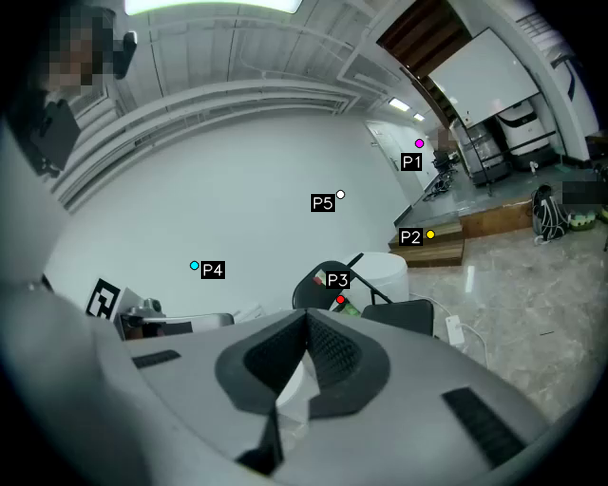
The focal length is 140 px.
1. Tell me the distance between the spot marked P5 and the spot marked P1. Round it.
525 cm
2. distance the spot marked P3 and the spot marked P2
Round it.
139 cm
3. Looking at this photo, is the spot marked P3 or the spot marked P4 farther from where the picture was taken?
the spot marked P3
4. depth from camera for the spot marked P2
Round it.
146 cm
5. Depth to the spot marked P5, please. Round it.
181 cm
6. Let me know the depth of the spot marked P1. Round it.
390 cm
